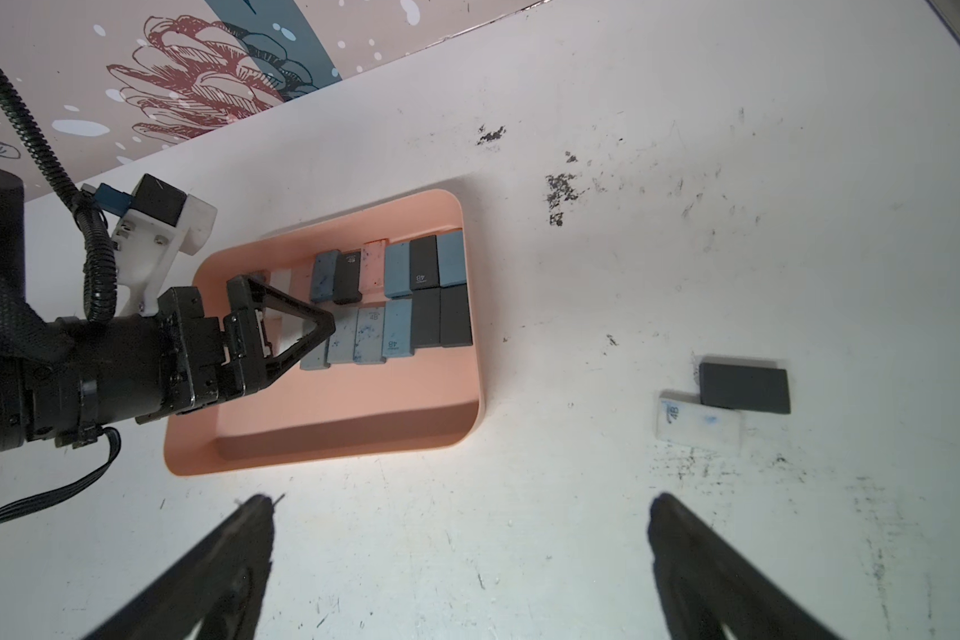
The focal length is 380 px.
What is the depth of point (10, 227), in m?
0.158
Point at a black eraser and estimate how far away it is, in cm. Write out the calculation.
Location: (743, 386)
Endpoints: (743, 409), (747, 366)
Size in the image = sqrt((747 - 743)^2 + (409 - 366)^2) = 43 px
Physical size ≈ 2.5 cm
Distance = focal length * physical size / size in the image = 380 * 2.5 / 43 = 22.1 cm
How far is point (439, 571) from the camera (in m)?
0.259
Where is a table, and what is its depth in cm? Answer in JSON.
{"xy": [566, 549], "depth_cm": 24.1}
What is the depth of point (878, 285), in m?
0.235
